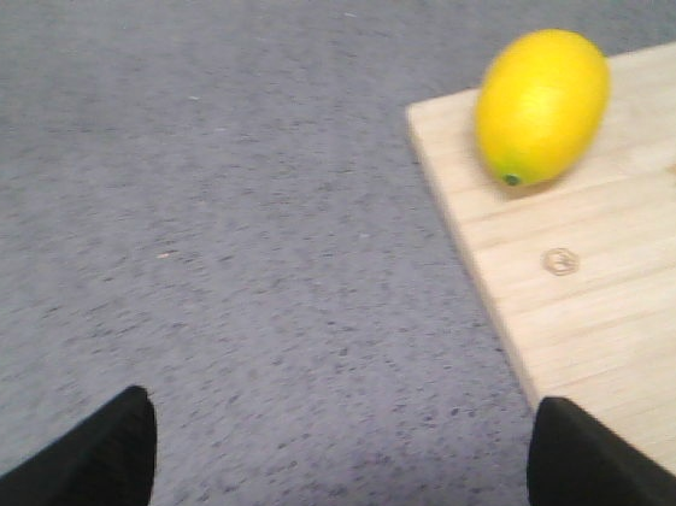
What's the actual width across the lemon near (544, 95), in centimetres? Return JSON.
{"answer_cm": 6.0}
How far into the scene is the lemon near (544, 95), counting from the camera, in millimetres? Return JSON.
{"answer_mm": 282}
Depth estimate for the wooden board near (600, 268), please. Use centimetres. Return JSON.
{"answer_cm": 29.2}
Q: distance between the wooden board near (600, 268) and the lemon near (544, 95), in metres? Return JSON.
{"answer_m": 0.088}
